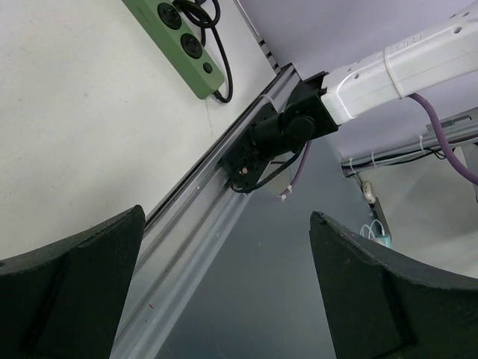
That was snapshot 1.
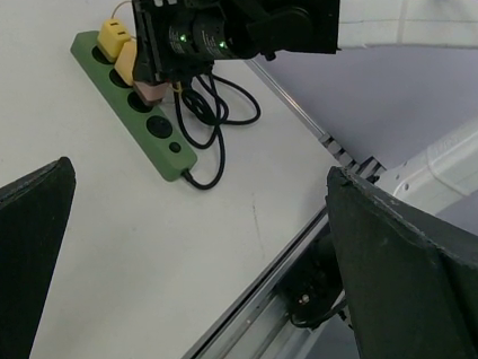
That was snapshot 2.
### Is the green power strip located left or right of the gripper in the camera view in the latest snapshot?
left

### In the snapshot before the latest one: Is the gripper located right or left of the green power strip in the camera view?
right

